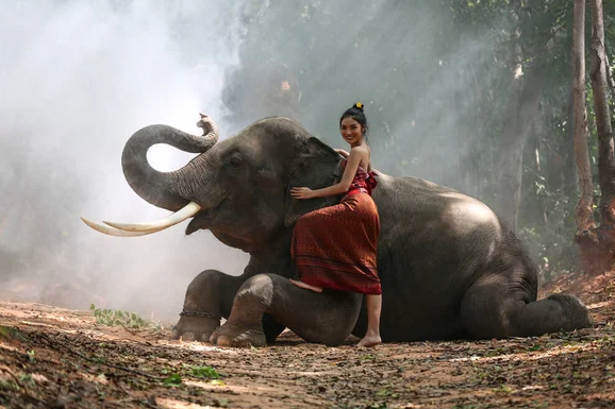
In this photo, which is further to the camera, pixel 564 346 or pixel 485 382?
pixel 564 346

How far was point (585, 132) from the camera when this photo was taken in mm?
28716

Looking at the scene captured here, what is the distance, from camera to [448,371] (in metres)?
12.2

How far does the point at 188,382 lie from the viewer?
33.6ft

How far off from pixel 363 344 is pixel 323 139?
136 ft

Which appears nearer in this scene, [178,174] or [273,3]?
[178,174]

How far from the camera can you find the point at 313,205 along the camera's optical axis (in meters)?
17.2

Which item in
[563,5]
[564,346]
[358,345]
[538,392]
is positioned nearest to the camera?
[538,392]

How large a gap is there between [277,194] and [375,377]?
19.4 ft

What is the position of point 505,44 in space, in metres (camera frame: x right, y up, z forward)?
(4.61, 3.74, 44.40)

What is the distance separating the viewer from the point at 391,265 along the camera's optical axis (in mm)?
17484

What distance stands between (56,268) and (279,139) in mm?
24614

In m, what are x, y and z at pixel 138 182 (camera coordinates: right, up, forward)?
(-1.48, 0.20, 16.75)

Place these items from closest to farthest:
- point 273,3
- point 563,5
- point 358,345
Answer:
point 358,345, point 563,5, point 273,3

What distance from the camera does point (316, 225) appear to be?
1627 centimetres

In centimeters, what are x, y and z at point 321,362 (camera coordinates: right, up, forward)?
(10, -112, 1352)

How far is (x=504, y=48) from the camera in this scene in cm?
4547

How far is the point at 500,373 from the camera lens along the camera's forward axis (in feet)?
37.8

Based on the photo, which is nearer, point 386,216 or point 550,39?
point 386,216

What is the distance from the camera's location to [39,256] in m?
41.8

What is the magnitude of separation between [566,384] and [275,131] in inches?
316

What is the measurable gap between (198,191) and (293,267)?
117 cm

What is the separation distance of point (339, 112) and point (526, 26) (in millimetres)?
15988
